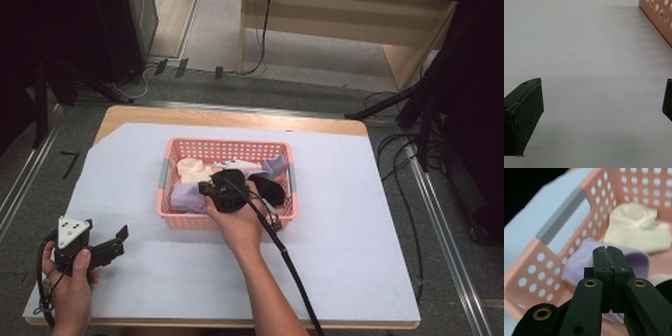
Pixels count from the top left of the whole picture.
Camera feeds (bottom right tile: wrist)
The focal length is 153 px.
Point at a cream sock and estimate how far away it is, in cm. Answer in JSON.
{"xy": [636, 227], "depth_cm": 20.9}
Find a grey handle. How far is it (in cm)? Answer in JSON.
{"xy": [560, 217], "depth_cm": 16.4}
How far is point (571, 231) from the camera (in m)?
0.27
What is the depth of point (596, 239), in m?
0.22
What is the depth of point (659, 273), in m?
0.18
